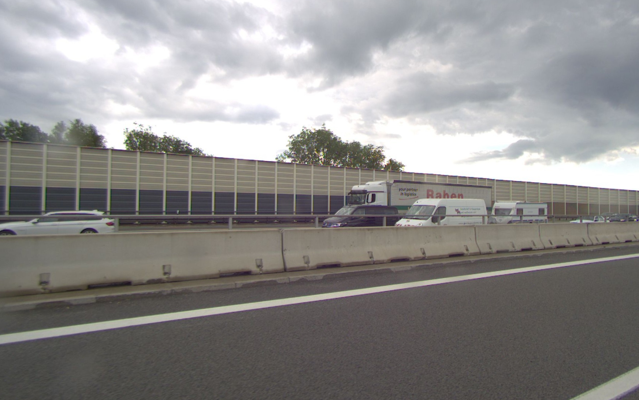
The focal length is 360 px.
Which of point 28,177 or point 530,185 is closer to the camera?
point 28,177

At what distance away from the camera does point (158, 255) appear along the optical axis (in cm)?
628

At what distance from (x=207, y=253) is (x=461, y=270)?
5295mm

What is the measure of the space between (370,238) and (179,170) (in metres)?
26.6

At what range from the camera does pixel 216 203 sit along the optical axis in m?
32.9

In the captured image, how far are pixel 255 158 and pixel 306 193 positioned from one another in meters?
6.35

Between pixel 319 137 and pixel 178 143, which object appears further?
pixel 178 143

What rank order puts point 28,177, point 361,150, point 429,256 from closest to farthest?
1. point 429,256
2. point 28,177
3. point 361,150

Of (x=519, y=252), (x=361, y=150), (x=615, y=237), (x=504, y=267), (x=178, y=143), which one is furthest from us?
(x=178, y=143)

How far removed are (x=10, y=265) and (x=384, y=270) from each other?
644cm

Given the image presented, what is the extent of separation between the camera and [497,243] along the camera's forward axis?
10724 millimetres

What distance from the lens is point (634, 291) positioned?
6109mm

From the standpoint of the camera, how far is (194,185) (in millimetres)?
31962

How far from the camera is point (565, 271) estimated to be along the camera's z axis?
25.8 ft

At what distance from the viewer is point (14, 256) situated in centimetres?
536

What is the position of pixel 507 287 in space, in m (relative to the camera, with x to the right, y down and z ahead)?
(3.45, 1.55, 6.52)

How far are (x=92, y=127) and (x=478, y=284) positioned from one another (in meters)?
83.3

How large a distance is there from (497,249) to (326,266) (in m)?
6.08

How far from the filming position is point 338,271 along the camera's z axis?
7.56m

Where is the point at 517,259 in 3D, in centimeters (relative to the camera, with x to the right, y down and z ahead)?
(532, 152, 953)

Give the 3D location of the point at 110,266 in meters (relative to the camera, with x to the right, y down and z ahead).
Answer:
(-3.35, 1.02, 5.87)

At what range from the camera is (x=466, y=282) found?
6.74 m
